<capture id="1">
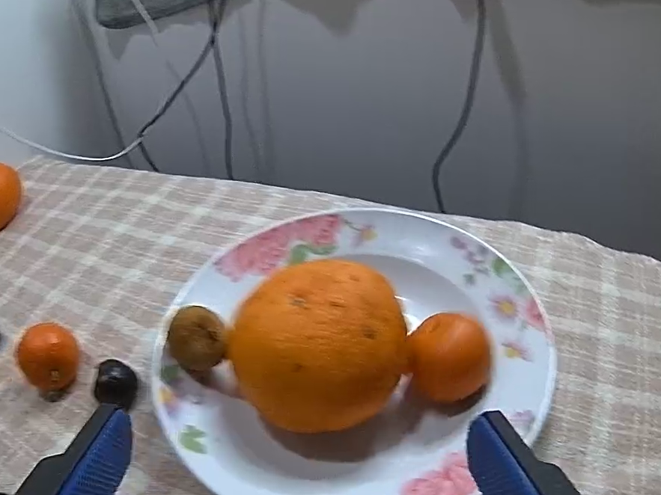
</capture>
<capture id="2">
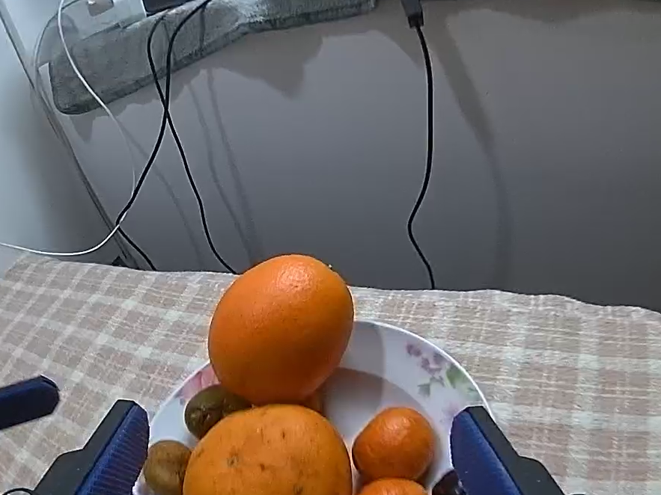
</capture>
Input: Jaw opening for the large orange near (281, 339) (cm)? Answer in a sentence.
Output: The breadth of the large orange near (281, 339) is about 6.2 centimeters.
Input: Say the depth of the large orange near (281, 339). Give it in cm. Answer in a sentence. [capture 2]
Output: The depth at the large orange near (281, 339) is 19.3 centimeters.
